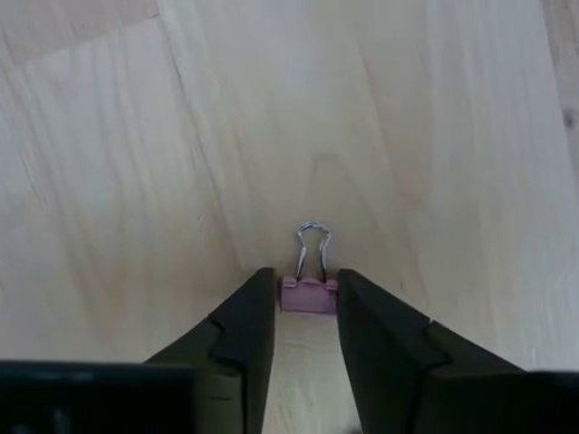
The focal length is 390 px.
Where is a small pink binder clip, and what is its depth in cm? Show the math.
Location: (308, 294)
Opposite edges: (308, 313), (312, 222)
Span in the image = sqrt((312 - 308)^2 + (313 - 222)^2) = 91 px
Actual span: about 2.5 cm
Distance from the camera = focal length * actual span / span in the image = 390 * 2.5 / 91 = 10.7 cm
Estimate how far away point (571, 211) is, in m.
0.102
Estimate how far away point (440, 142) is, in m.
0.099
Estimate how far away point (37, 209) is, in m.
0.100
